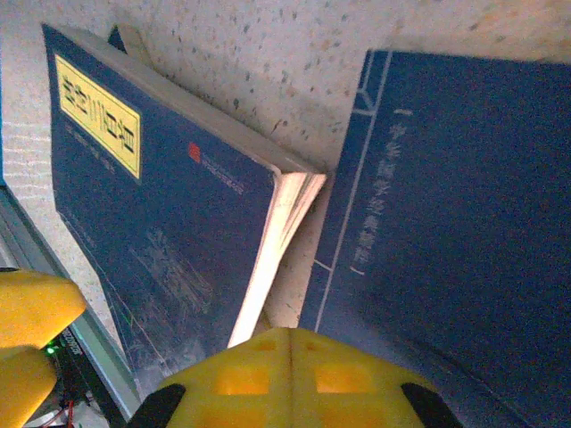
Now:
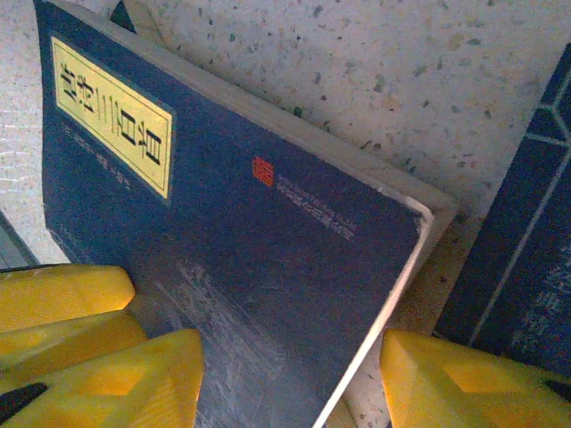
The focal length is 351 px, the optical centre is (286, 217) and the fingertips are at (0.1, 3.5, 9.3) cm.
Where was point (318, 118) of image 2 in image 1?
[249, 105]
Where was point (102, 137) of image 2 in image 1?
[93, 133]
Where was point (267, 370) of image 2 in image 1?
[202, 306]
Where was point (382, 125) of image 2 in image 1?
[287, 107]
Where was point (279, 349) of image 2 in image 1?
[209, 287]
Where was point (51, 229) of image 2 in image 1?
[59, 211]
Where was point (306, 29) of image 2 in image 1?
[239, 42]
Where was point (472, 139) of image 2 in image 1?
[339, 112]
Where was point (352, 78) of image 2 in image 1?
[268, 75]
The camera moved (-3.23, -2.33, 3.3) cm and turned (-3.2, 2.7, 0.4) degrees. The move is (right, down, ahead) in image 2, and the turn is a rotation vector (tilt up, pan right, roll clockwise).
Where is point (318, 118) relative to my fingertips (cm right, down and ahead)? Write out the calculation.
Match in image 1: (249, 105)
Lens distortion: small
Without the rotation = (249, 105) rotated by (3.2, -2.7, -0.4) degrees = (230, 83)
Shift in x = 230 - 318 = -88 px
Pixels from centre = 230 - 286 = -56 px
Depth = (focal length * move right - pixels from centre * move ahead) / shift = (351 * (-3.23) - (-56) * 3.3) / (-88) = (-1133.73 - (-184.8)) / (-88) = -948.93 / (-88) = 10.8 cm
Right of the camera = (x - centre x) * depth / focal length = (318 - 286) * 10.8 / 351 = 1.0 cm
Down from the camera = (y - centre y) * depth / focal length = (118 - 217) * 10.8 / 351 = -3.0 cm
From the fingertips = (right, down, depth) - fingertips = (1.0, -3.0, 10.8) - (0.1, 3.5, 9.3) = (0.9, -6.5, 1.5) cm
Would the fingertips close on that exact spot? no
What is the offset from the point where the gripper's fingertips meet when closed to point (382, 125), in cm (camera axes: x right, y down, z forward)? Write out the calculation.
Match in image 1: (287, 107)
Lens distortion: small
Without the rotation = (287, 107) rotated by (3.2, -2.7, -0.4) degrees = (269, 85)
Shift in x = 269 - 382 = -113 px
Pixels from centre = 269 - 286 = -17 px
Depth = (focal length * move right - pixels from centre * move ahead) / shift = (351 * (-3.23) - (-17) * 3.3) / (-113) = (-1133.73 - (-56.1)) / (-113) = -1077.63 / (-113) = 9.5 cm
Right of the camera = (x - centre x) * depth / focal length = (382 - 286) * 9.5 / 351 = 2.6 cm
Down from the camera = (y - centre y) * depth / focal length = (125 - 217) * 9.5 / 351 = -2.5 cm
From the fingertips = (right, down, depth) - fingertips = (2.6, -2.5, 9.5) - (0.1, 3.5, 9.3) = (2.5, -6.0, 0.2) cm
Would the fingertips close on that exact spot? no
